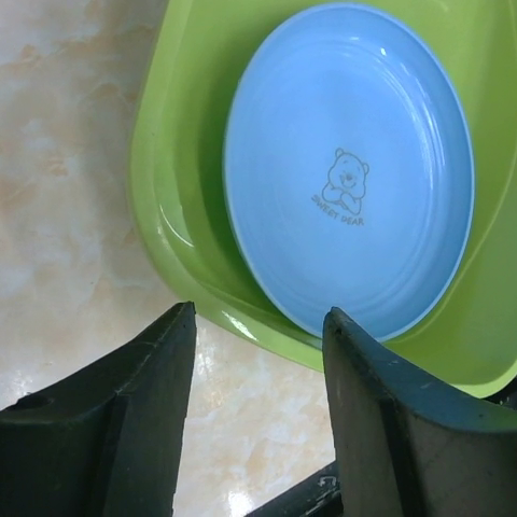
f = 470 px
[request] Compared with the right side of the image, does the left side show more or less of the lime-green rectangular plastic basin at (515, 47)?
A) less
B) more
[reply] A
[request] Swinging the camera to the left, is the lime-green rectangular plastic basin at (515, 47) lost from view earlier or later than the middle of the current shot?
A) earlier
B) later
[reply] A
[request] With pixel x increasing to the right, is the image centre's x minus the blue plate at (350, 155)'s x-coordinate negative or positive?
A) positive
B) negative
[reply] B
